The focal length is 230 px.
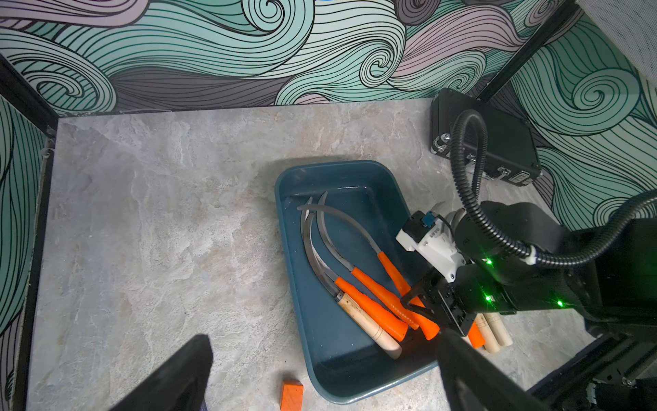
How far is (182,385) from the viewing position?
73mm

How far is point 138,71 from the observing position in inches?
17.17

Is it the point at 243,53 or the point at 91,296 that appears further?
the point at 243,53

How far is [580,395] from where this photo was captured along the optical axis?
43.3 centimetres

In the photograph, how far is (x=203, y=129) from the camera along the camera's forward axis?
0.49 meters

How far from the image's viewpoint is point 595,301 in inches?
7.40

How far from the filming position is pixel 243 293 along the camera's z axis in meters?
0.38

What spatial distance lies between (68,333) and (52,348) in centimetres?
2.0

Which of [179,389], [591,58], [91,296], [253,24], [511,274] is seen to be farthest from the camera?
[591,58]

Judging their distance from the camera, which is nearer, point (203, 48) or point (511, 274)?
point (511, 274)

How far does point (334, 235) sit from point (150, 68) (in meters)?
0.46

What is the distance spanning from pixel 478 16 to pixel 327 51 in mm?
382

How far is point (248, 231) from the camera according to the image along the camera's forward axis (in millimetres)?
423

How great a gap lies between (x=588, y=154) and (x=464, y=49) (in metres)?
0.41

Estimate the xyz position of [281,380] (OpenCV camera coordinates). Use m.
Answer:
(-0.065, 0.241, 0.345)

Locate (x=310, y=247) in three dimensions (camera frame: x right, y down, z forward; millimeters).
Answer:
(-27, 69, 432)

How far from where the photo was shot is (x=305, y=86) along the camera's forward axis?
1.852 feet
